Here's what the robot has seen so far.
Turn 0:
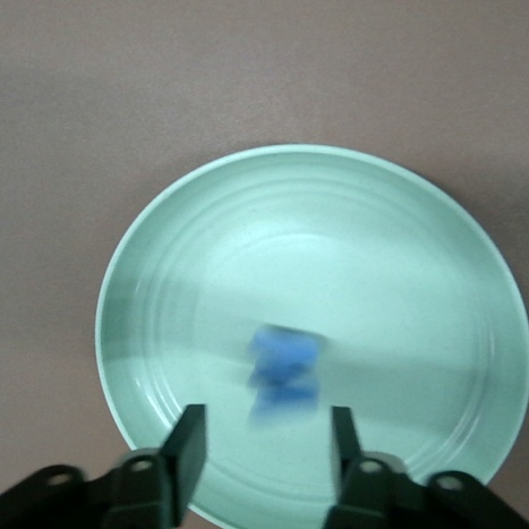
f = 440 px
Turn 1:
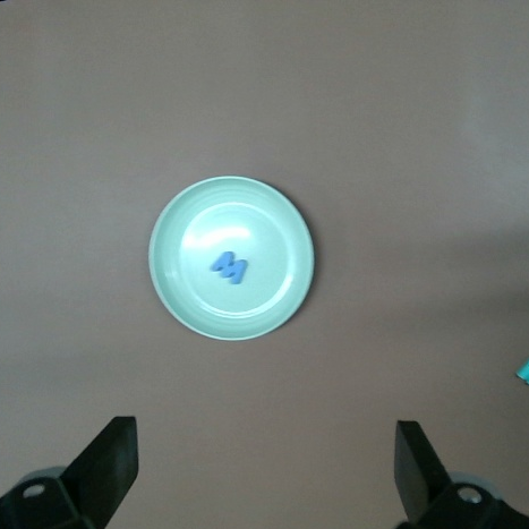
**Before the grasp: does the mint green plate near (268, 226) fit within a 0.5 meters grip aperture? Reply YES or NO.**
YES.

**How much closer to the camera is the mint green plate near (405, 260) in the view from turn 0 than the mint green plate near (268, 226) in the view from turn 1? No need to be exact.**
0.34 meters.

